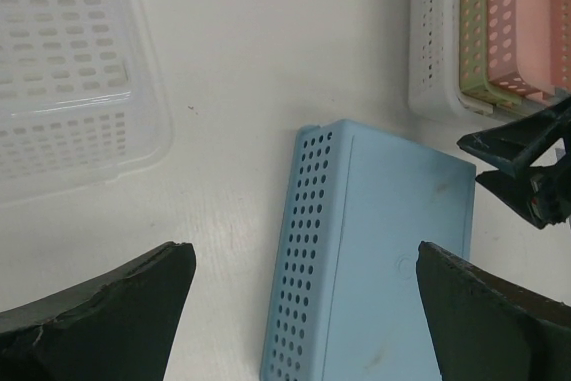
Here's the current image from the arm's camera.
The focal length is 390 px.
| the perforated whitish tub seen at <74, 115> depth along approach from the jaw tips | 5.0 in |
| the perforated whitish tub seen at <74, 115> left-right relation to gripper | left |
